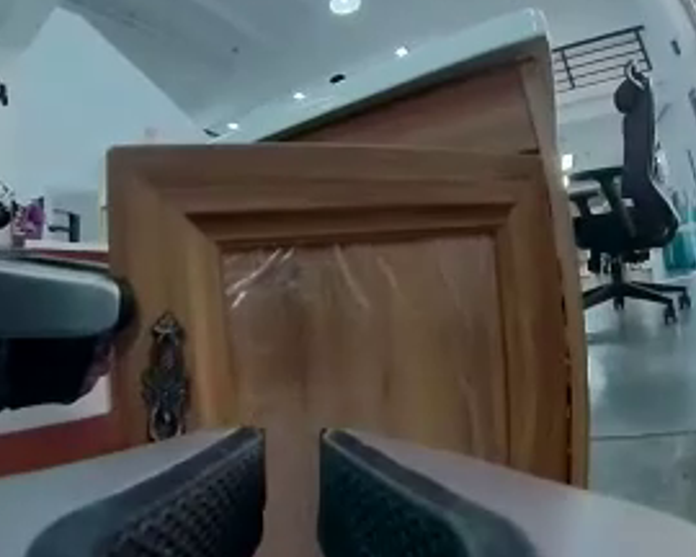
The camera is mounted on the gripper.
Input: Please identify which of point 514,130 and point 135,421 is nearest the camera.
Output: point 135,421
Input: Please determine how far apart point 117,243 and point 607,135 are. Give it in mm. Leave out the unit.
Output: 6532
Input: Depth of point 117,243 from the viewer? Give it in mm. Leave out the unit.
Output: 149
Input: What's the z-distance of point 604,282 from the camera? Give it in mm. Leave out the unit.
Output: 1783
Input: what depth is point 607,135 at
Give it in mm. Leave out the unit.
Output: 5009
Input: Between point 114,305 and point 52,6, which is nearer the lens?
Output: point 114,305
Input: distance point 114,305 and point 514,130
Give it in mm. Leave out the unit.
Output: 280
